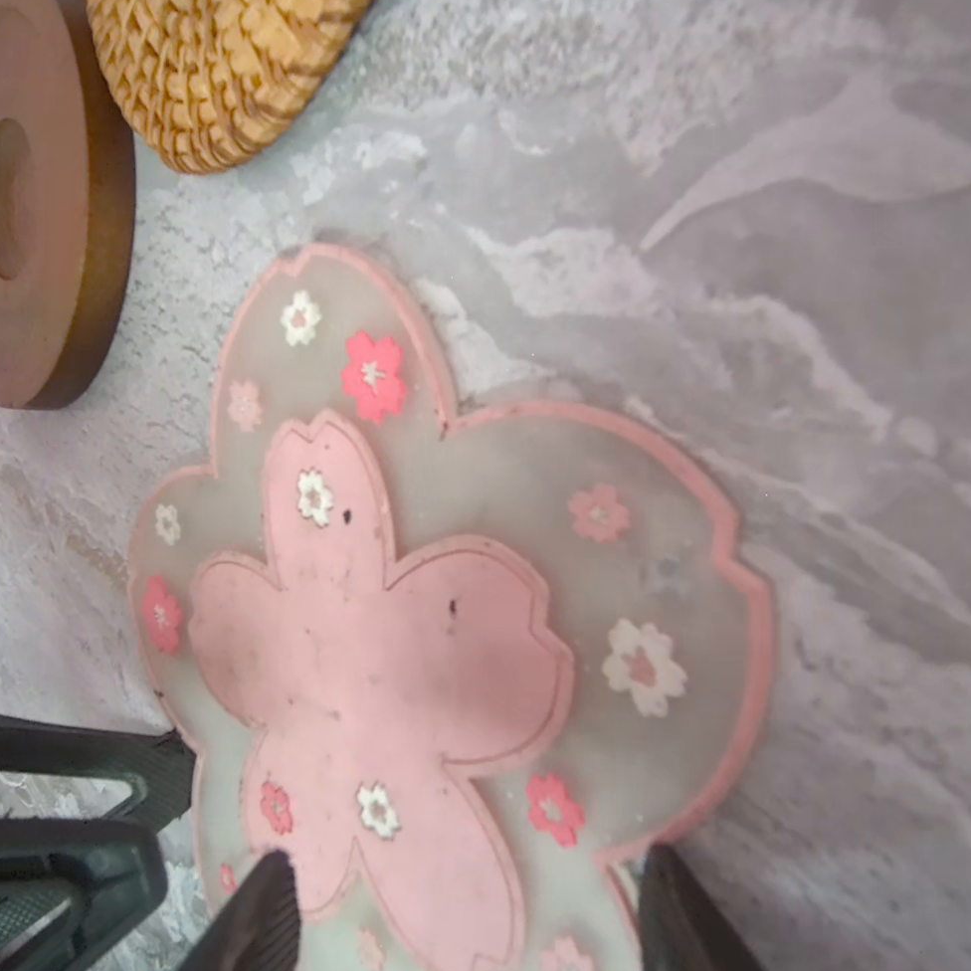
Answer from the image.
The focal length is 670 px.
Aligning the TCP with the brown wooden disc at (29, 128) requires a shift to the left.
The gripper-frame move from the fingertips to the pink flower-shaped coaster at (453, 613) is zero centimetres left, two centimetres up and three centimetres forward.
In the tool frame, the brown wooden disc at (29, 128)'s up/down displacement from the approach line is nine centimetres up.
